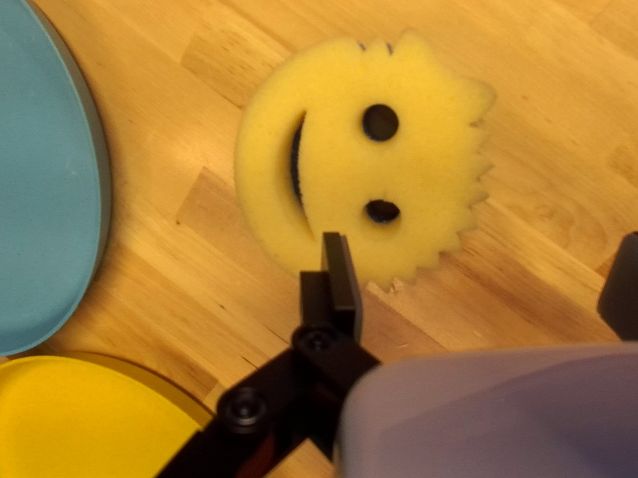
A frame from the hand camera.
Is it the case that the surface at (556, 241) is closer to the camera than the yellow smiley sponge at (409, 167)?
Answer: nope
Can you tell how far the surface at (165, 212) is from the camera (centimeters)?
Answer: Depth: 25.5 centimeters.
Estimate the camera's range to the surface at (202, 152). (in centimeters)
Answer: Looks like 24.0 centimeters.
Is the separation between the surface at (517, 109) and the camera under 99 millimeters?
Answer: nope
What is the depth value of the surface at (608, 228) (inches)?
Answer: Roughly 8.2 inches from the viewpoint.
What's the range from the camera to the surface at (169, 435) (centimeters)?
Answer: The camera is 29.7 centimeters from the surface at (169, 435).
